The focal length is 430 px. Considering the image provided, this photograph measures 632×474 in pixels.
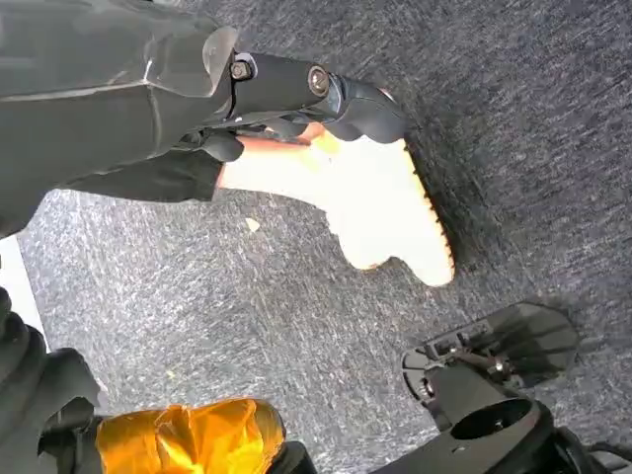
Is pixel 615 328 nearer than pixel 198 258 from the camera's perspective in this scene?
Yes

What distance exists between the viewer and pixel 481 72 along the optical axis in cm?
58.2

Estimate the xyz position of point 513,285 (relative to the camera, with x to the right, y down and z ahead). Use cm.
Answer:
(26.4, 6.6, 57.8)

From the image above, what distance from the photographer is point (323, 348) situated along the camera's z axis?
0.750 metres

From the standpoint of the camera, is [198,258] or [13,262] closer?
[198,258]

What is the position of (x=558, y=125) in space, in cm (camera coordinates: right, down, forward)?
(29.9, -13.8, 53.8)

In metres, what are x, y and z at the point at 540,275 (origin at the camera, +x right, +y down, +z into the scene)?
(0.290, 0.049, 0.559)

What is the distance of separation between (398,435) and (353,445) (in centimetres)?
9.4

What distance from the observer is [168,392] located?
0.991 metres

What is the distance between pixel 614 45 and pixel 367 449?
0.672 meters

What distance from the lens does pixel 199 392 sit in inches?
36.67

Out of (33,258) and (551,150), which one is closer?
(551,150)

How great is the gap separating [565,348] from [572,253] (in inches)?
4.66

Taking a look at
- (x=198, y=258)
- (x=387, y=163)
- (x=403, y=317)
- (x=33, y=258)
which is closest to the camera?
(x=387, y=163)

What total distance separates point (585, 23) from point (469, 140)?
0.180 meters

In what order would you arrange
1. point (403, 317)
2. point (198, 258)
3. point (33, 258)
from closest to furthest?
1. point (403, 317)
2. point (198, 258)
3. point (33, 258)

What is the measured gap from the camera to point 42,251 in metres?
1.269

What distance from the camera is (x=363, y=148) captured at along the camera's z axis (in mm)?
509

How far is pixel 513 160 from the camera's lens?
0.568 m

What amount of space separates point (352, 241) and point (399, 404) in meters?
0.278

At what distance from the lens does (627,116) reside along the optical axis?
19.73 inches

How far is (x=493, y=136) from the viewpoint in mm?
579

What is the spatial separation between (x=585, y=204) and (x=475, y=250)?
0.141 m
